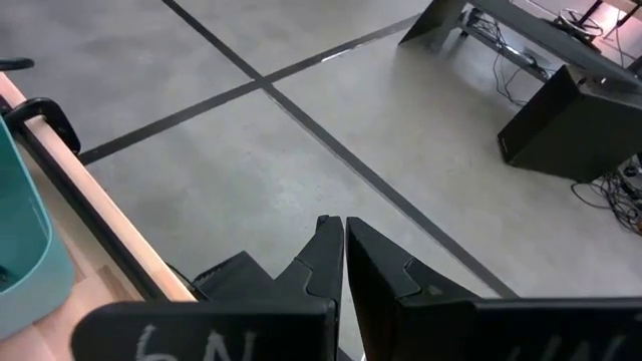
sensor-to-point x=291, y=191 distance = 1.55 m.
point x=251, y=167 distance from lens = 1.58 m.
Euclidean distance point x=26, y=345 to point x=561, y=36 = 2.54 m.
further back: point x=499, y=133 or point x=515, y=240 = Point x=499, y=133.
nearest to cam (point x=561, y=36|point x=26, y=345) = Point x=26, y=345.
point x=383, y=121 → point x=515, y=240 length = 0.96 m.
depth to point x=383, y=121 = 2.00 m.
